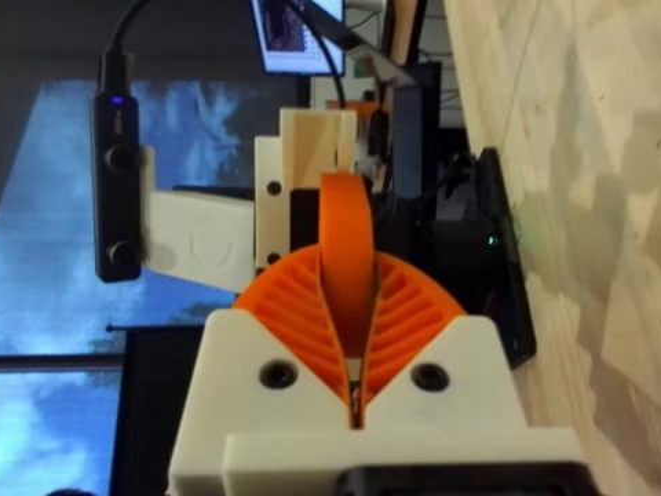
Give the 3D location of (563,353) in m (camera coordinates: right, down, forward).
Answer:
(0.158, 0.071, 0.338)

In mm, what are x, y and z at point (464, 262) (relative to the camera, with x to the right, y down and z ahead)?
(112, 12, 419)

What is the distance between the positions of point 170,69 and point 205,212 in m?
2.66

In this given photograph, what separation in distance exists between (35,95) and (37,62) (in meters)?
0.18

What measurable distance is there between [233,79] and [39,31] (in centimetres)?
102.6

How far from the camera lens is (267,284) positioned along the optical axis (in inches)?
5.71

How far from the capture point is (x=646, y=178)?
246 millimetres

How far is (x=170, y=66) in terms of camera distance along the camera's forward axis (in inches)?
105.76

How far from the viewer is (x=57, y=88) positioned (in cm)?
258.3

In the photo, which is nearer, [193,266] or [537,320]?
[193,266]

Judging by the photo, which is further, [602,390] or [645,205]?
[602,390]

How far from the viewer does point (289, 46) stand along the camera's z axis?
1.90 meters

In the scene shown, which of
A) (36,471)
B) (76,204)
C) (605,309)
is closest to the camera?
(605,309)

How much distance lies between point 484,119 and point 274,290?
0.41m

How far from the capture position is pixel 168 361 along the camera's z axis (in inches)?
76.55

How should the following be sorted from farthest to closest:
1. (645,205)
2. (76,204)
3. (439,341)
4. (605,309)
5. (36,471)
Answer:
(76,204) → (36,471) → (605,309) → (645,205) → (439,341)

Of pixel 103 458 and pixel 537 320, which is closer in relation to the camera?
pixel 537 320

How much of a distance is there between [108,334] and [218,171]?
93.2 cm

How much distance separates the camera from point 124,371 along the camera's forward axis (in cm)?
193.7

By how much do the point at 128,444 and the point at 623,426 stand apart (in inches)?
76.50

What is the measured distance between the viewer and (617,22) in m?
0.27

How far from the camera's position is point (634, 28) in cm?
25.4

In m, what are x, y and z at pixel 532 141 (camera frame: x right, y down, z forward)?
(0.155, -0.082, 0.382)
